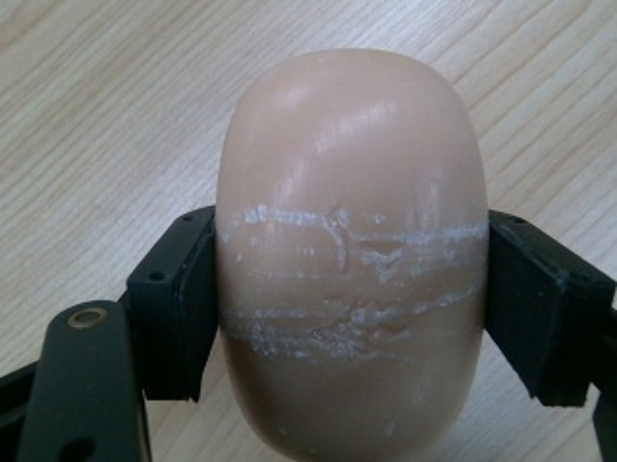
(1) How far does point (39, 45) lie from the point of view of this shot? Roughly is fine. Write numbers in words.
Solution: thirteen centimetres
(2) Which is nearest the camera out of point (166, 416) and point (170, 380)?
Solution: point (170, 380)
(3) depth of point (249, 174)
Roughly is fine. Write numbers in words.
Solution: seven centimetres
